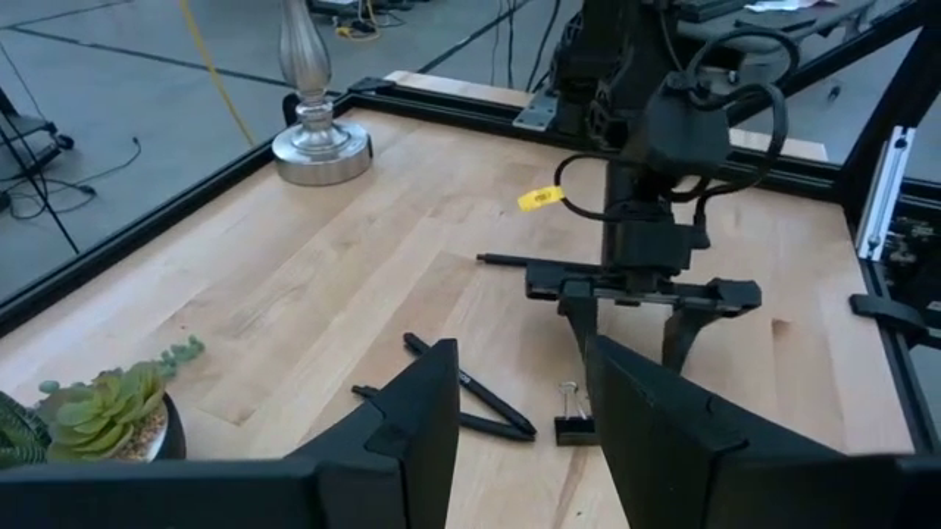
The black pen seen at (x=524, y=425) within 430 millimeters of the fingers' ends? (yes/no)
=> yes
